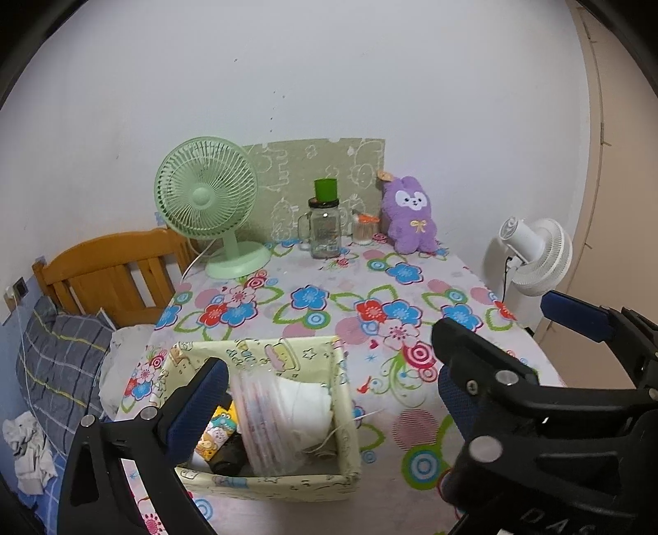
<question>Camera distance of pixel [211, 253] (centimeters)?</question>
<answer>Looks like 66.9 centimeters.</answer>
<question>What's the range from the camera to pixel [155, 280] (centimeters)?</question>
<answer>I'd estimate 68.7 centimeters.</answer>
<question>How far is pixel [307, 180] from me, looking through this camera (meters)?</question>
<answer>I'd estimate 0.638 meters.</answer>
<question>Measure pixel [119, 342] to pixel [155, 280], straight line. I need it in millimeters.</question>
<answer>Roughly 253 millimeters.</answer>
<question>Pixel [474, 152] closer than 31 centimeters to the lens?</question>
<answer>no</answer>
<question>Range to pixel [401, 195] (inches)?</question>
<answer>Estimated at 24.2 inches.</answer>
